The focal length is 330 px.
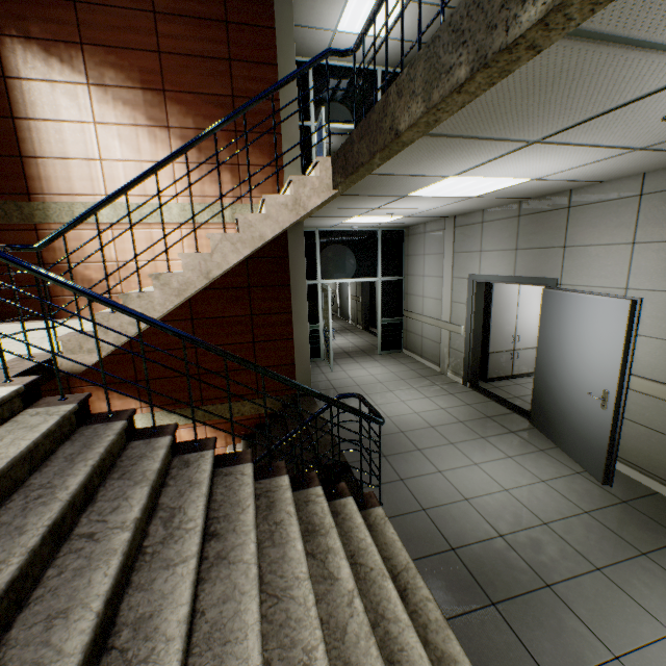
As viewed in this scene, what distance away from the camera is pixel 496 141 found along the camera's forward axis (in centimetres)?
232

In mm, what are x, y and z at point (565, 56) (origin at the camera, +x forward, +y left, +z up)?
(1349, -942, 1119)

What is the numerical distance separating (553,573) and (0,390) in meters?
4.27

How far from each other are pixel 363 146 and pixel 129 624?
9.80 feet

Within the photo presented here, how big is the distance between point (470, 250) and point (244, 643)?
6231 millimetres

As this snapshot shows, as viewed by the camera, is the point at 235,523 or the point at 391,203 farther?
the point at 391,203

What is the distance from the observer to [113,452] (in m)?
2.27

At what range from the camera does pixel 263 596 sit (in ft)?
6.07

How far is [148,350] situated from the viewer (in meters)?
5.69

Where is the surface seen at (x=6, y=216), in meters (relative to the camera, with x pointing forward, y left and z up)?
(4.83, 4.73, 1.68)

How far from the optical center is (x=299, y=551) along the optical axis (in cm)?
214

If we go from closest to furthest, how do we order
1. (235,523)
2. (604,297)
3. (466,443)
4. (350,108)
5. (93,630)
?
(93,630)
(235,523)
(604,297)
(466,443)
(350,108)

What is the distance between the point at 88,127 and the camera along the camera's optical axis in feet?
16.0

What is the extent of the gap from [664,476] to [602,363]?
1309 mm

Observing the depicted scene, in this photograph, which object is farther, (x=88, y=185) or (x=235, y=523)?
(x=88, y=185)

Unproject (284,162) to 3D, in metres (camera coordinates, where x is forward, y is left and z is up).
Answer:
(5.64, 0.82, 2.88)

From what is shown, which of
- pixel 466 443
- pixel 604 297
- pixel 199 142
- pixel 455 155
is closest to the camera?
pixel 455 155

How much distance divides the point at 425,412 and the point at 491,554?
8.98 ft

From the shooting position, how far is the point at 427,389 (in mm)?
6496

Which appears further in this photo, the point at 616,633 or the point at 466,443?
the point at 466,443

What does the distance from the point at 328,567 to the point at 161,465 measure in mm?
1298

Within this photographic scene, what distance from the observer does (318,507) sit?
2754 mm

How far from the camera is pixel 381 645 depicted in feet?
6.26
